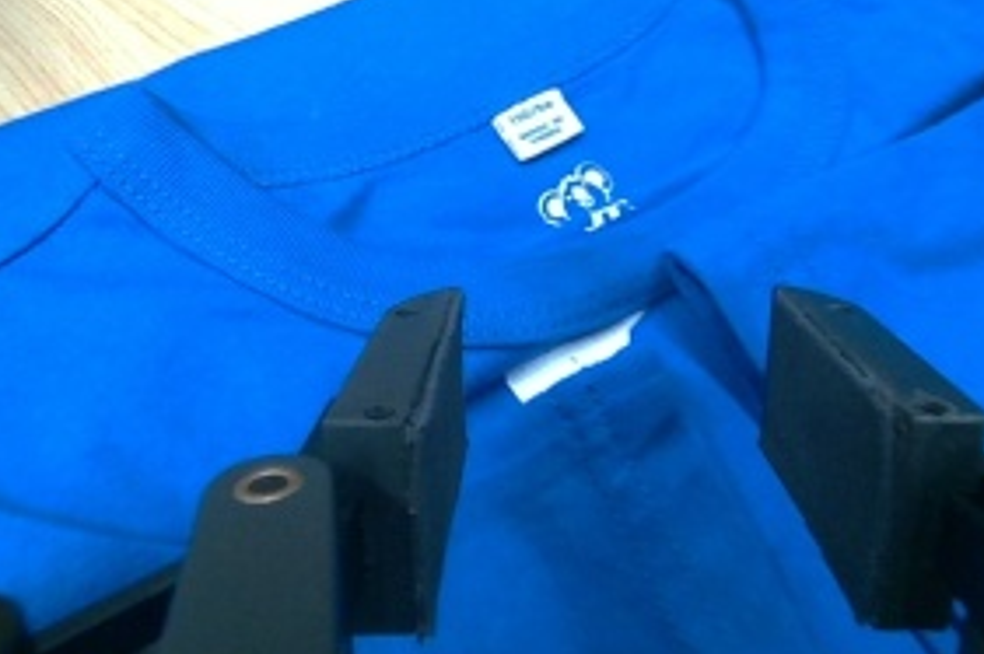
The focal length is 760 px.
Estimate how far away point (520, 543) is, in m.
0.12
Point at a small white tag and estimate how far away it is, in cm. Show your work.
Position in the image: (537, 124)
Endpoints: (506, 141), (572, 108)
Span in pixels = sqrt((572 - 506)^2 + (141 - 108)^2) = 74 px
Real span: about 1.5 cm
Depth = focal length * real span / span in pixels = 760 * 1.5 / 74 = 15.4 cm
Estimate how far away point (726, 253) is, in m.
0.13
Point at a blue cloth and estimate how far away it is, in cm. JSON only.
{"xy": [870, 61], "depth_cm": 15.6}
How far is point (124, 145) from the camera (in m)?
0.13
